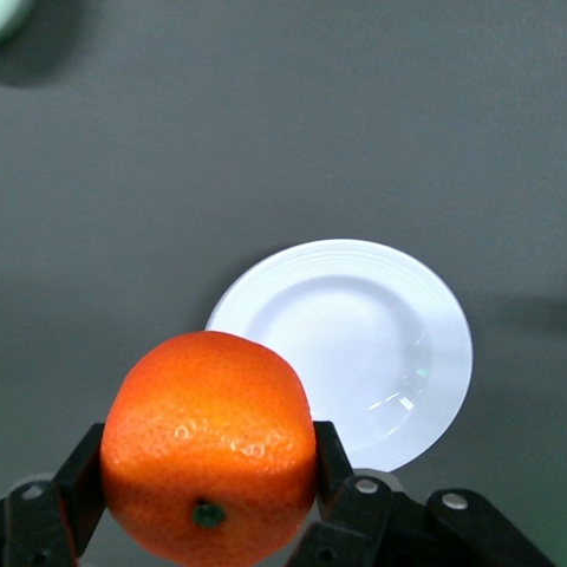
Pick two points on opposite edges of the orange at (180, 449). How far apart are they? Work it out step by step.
Real size ~ 6.2 cm
Opposite edges: (99, 449), (315, 449)
Size in the image = 315 - 99 = 216 px
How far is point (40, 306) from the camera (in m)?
0.41
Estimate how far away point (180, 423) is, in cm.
12.1
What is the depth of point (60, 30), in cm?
34.7
